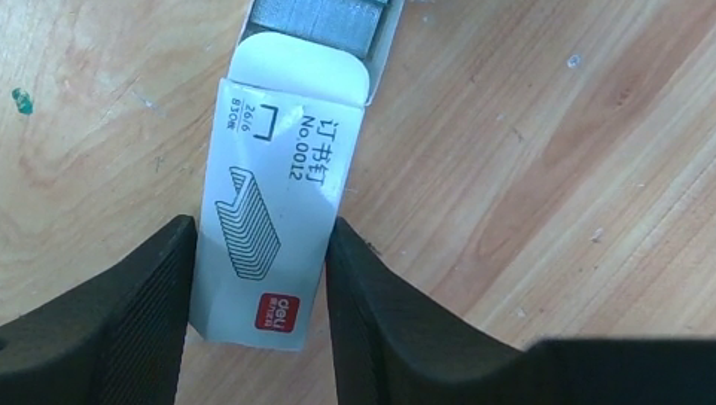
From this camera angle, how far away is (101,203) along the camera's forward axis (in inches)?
5.68

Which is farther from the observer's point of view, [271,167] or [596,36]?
[596,36]

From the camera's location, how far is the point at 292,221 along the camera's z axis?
12.9 centimetres

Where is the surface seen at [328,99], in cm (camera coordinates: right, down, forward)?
(-0.6, -2.0, 12.3)

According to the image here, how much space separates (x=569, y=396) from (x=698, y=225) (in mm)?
160

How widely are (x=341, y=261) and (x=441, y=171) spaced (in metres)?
0.049

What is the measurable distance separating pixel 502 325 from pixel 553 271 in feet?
0.062

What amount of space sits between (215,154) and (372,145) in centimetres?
4.3

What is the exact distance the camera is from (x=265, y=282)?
13.2 centimetres

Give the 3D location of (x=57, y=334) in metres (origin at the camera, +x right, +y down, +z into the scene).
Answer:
(-0.038, 0.017, 0.078)

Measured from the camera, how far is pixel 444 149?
0.511 ft

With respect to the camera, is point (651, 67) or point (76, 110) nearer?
point (76, 110)

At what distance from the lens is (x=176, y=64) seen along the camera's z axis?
13.7 centimetres

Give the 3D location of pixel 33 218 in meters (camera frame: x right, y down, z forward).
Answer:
(-0.076, 0.004, 0.142)

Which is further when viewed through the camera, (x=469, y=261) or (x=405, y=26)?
(x=469, y=261)

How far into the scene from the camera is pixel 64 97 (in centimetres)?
13.5

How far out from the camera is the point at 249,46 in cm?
11.9

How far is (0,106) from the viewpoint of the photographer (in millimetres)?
133

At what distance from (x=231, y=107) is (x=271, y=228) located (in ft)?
0.084

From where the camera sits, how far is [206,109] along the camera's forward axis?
142 millimetres

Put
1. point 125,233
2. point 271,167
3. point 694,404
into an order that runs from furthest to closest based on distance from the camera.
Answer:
point 125,233 → point 271,167 → point 694,404

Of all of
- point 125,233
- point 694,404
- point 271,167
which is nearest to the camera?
point 694,404

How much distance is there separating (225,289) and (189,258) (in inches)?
0.51
